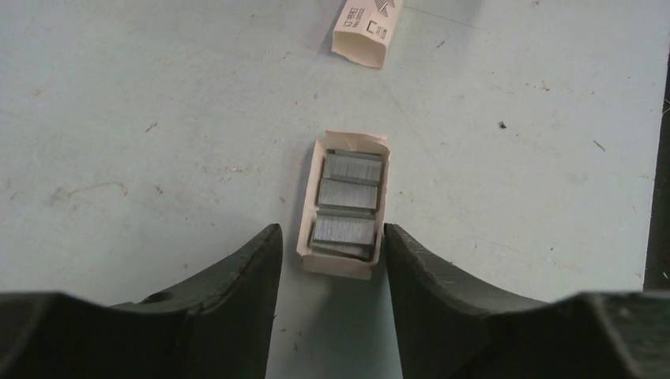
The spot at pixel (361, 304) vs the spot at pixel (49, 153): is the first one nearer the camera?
yes
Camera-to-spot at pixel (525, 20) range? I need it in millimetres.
191 millimetres
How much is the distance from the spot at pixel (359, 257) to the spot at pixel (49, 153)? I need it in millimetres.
173 millimetres
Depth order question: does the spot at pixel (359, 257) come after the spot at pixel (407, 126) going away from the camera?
no
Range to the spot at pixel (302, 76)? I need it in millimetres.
186 millimetres
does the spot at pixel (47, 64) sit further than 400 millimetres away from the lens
no
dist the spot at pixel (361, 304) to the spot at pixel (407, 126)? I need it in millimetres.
89 millimetres
